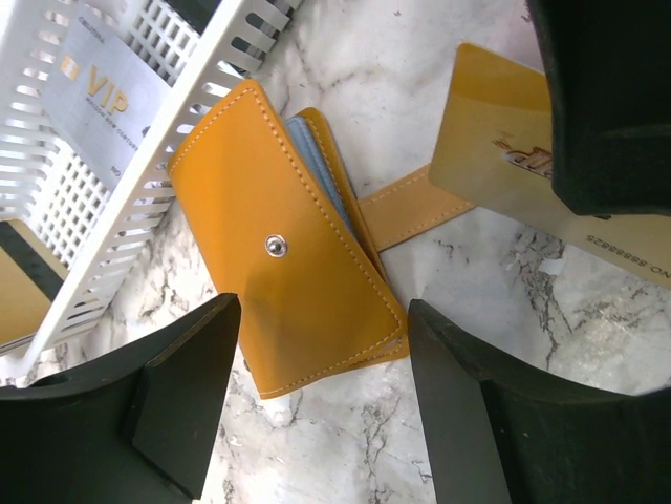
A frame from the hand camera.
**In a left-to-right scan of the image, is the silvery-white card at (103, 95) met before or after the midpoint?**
before

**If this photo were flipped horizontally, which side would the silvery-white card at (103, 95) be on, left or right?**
right

